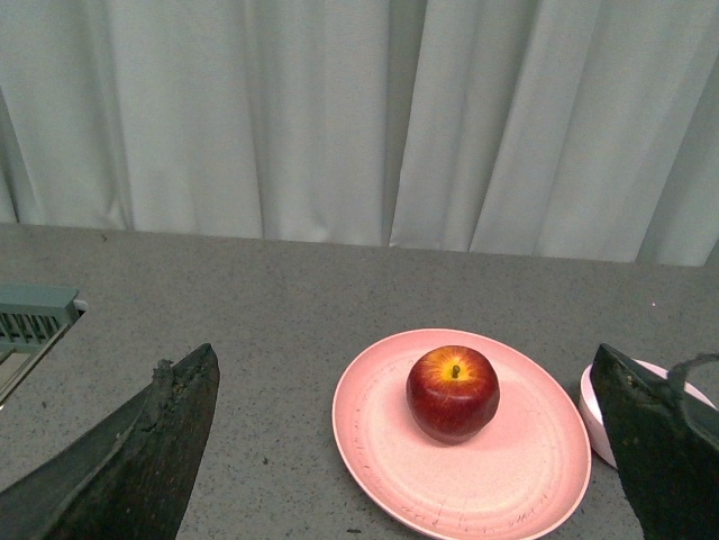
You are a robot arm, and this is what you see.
Tell me: the surface at (670, 417) or the surface at (352, 125), which is nearer the camera? Answer: the surface at (670, 417)
How far does the camera sit from the surface at (370, 412)? Measure in millimeters. Answer: 426 mm
Please compute the straight-line distance between the surface at (370, 412) and the surface at (352, 125). Measure in millimeters. Answer: 374 mm
Of the two, the surface at (481, 428) and the surface at (100, 428), which is closest to the camera? Answer: the surface at (100, 428)
Please give distance of the surface at (670, 417) from the surface at (639, 52). Measure in millimeters. Answer: 630 mm
Is the surface at (522, 36) less than 300 mm from the camera? Reply YES or NO. Answer: NO
